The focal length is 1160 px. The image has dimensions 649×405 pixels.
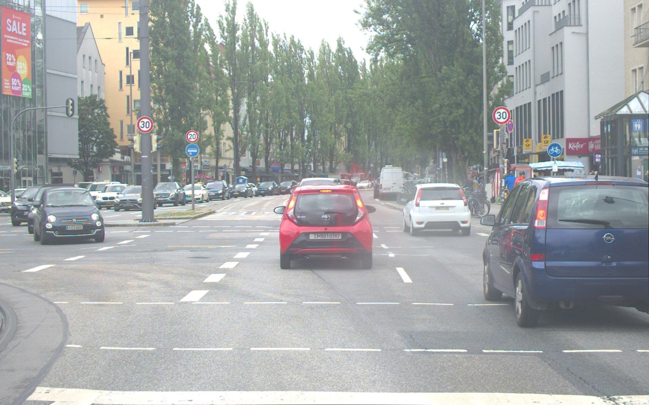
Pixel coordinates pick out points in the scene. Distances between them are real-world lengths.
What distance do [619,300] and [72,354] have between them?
5214 mm

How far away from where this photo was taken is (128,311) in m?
13.8

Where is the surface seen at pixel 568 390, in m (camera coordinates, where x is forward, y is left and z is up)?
(8.62, -1.83, -1.43)

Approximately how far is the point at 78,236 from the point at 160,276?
1183 cm

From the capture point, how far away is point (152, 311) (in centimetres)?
1381

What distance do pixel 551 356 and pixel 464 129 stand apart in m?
70.1

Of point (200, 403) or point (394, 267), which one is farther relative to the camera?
point (394, 267)

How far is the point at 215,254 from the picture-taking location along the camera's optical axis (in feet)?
80.4

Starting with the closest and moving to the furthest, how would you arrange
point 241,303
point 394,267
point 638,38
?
1. point 241,303
2. point 394,267
3. point 638,38

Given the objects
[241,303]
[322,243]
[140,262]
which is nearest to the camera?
[241,303]

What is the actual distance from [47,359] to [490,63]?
7233 cm

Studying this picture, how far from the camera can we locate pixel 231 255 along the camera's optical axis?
24250 mm

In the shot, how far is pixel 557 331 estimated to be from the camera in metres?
12.2

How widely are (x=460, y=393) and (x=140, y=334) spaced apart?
427 cm

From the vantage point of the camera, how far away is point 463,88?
257 ft

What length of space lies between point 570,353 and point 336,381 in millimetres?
2916

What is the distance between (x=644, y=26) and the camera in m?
73.9

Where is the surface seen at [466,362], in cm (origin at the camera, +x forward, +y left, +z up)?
(996, -124, -141)

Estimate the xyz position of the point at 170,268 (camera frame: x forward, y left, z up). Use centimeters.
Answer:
(2026, 265, -122)

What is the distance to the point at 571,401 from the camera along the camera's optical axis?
8.15 metres

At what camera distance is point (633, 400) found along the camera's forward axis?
837cm

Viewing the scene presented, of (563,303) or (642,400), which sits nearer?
(642,400)

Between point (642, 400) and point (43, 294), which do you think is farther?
point (43, 294)
